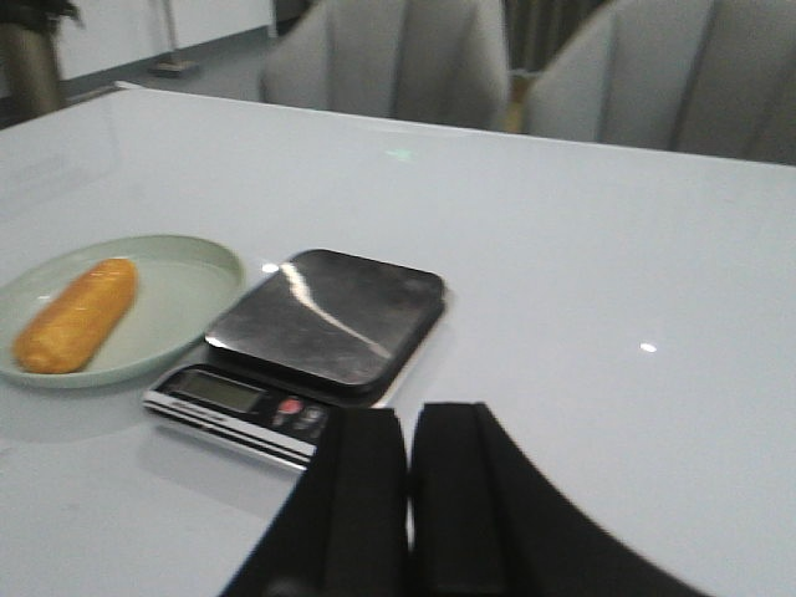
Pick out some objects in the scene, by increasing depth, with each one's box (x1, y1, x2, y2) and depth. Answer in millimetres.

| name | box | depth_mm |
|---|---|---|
| black digital scale | [143, 250, 445, 469] | 422 |
| orange bread roll | [12, 259, 138, 373] | 425 |
| light green plate | [0, 235, 245, 388] | 537 |
| gray chair | [524, 0, 796, 164] | 994 |
| gray chair | [261, 0, 510, 129] | 1152 |

